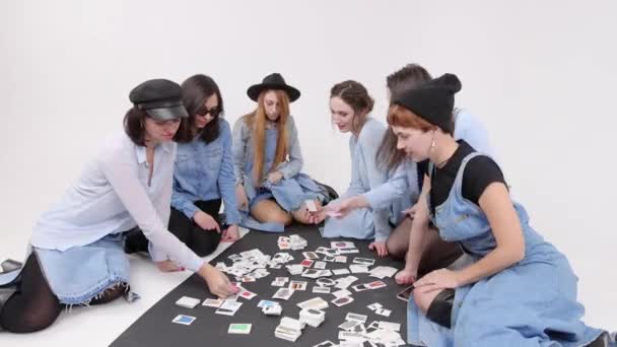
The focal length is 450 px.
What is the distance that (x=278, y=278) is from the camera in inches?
113

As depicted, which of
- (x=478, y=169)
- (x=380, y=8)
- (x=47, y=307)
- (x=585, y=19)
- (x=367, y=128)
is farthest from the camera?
(x=380, y=8)

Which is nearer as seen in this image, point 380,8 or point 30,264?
point 30,264

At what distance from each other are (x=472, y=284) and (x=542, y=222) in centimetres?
224

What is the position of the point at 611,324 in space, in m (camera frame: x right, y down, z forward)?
(1.75, 0.87, 2.58)

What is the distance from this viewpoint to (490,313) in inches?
74.9

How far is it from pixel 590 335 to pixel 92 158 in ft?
8.62

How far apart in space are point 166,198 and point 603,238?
11.4ft

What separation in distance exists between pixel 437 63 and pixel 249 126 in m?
2.21

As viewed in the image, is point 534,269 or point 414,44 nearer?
point 534,269

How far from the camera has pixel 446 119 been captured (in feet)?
6.79

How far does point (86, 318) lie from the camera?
249 cm

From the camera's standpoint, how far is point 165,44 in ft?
16.1

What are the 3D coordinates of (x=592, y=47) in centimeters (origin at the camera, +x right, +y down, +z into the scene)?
(246, -109, 388)

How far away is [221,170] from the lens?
350 centimetres

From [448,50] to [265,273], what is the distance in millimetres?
3088

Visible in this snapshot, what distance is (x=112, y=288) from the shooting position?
259 centimetres

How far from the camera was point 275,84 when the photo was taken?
11.8 ft

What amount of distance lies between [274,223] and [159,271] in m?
1.02

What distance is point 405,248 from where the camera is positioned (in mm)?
3100

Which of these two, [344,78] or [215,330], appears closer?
[215,330]

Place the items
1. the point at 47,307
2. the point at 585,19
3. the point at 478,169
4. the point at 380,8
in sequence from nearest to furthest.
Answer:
the point at 478,169 → the point at 47,307 → the point at 585,19 → the point at 380,8

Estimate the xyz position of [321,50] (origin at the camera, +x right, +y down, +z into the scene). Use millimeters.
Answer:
(139, -1353, 4914)
